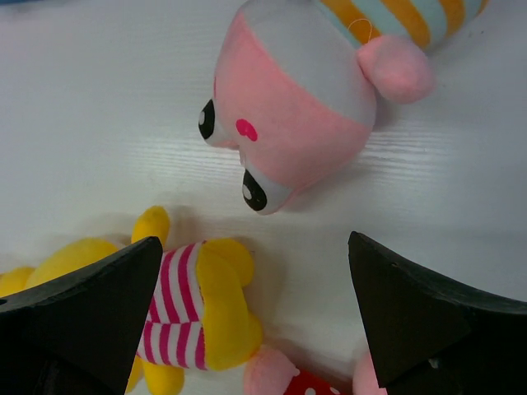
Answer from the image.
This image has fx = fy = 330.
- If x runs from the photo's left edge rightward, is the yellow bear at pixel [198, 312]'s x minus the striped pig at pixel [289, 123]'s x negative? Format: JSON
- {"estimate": "yes"}
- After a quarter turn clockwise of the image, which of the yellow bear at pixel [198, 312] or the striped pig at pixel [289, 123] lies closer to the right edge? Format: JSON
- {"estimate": "the striped pig"}
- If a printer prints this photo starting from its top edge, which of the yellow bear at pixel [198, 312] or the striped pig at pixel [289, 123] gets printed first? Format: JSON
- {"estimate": "the striped pig"}
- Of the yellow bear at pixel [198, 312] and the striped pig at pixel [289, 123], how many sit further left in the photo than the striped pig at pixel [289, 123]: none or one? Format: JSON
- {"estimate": "one"}
